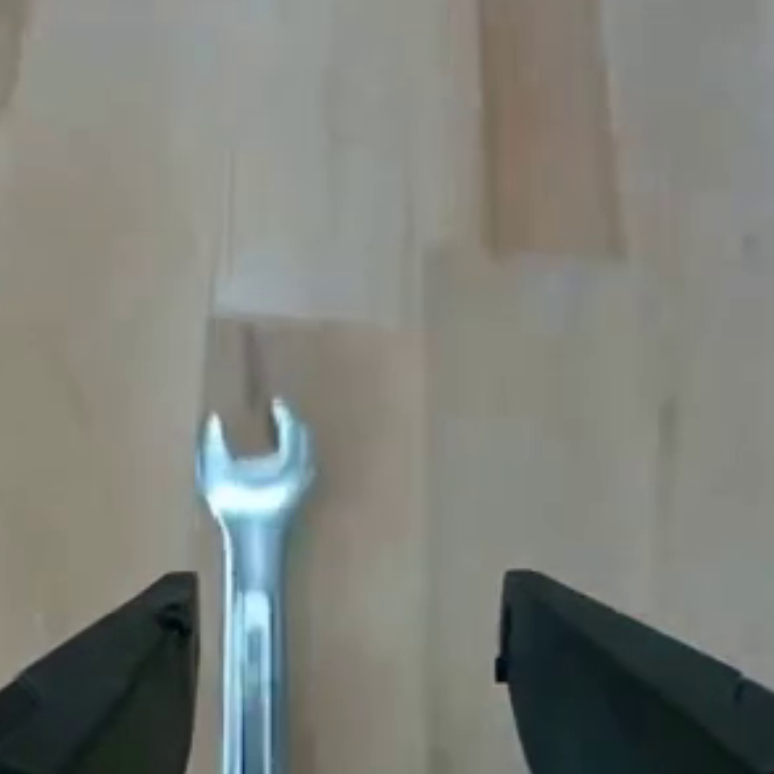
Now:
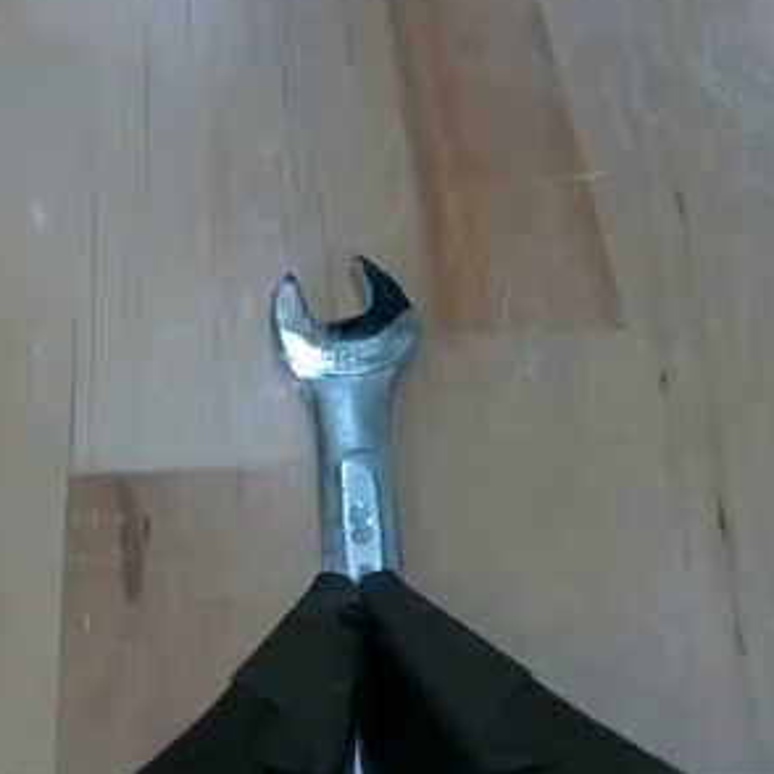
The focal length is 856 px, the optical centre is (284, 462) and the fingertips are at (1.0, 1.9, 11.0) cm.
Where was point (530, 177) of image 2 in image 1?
[570, 124]
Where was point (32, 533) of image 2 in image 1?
[182, 353]
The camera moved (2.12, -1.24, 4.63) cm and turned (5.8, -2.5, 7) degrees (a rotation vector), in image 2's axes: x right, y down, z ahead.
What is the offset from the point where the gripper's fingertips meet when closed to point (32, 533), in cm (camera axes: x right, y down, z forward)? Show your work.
Match in image 1: (182, 353)
Lens distortion: small
With the camera's turn undone = (182, 353) rotated by (-5.8, 2.5, -7) degrees = (213, 451)
Shift in x = 213 - 32 = 181 px
Pixels from centre = 213 - 284 = -71 px
Depth = (focal length * move right - pixels from centre * move ahead) / shift = (856 * 2.12 - (-71) * 4.63) / 181 = (1814.72 - (-328.73)) / 181 = 2143.45 / 181 = 11.8 cm
Right of the camera = (x - centre x) * depth / focal length = (32 - 284) * 11.8 / 856 = -3.5 cm
Down from the camera = (y - centre y) * depth / focal length = (533 - 462) * 11.8 / 856 = 1.0 cm
From the fingertips = (right, down, depth) - fingertips = (-3.5, 1.0, 11.8) - (1.0, 1.9, 11.0) = (-4.5, -0.9, 0.8) cm
Is that point where the fingertips would close? maybe
